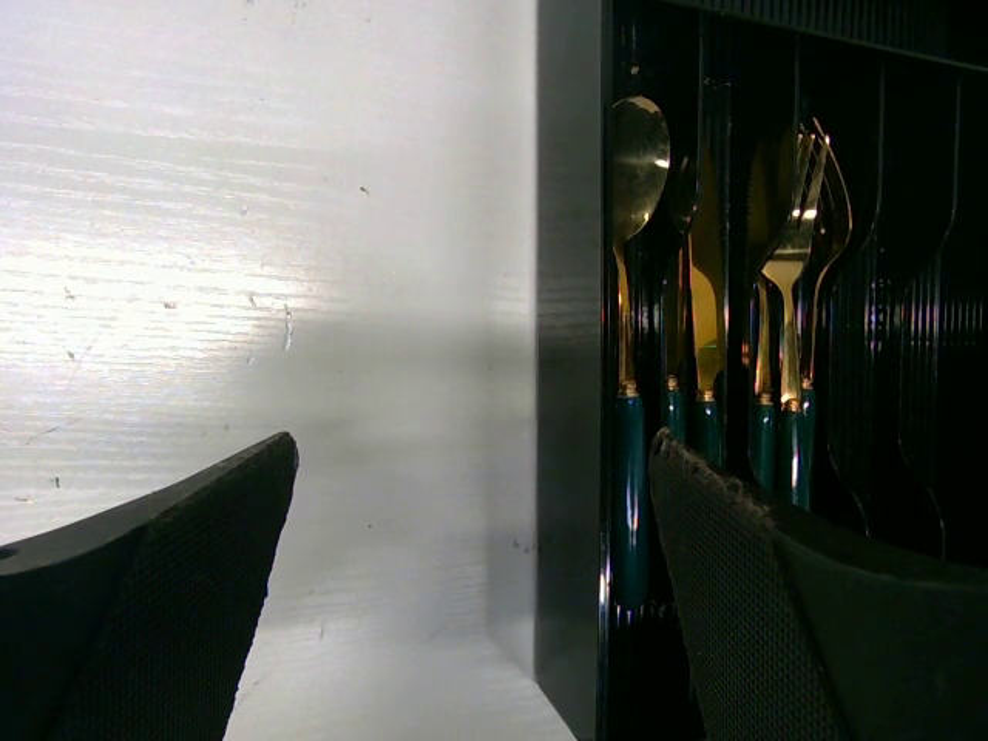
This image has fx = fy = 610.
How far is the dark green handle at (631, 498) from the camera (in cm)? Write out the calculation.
Physical size ≈ 8.1 cm
Endpoints: (629, 609), (634, 397)
Apparent size = √((634 − 629)² + (609 − 397)²) = 212 px
Distance from the camera = focal length × physical size ÷ apparent size = 610 × 8.1 ÷ 212 = 23.3 cm
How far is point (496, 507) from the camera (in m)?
0.226
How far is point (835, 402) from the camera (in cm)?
26.7
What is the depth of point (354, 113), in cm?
20.4
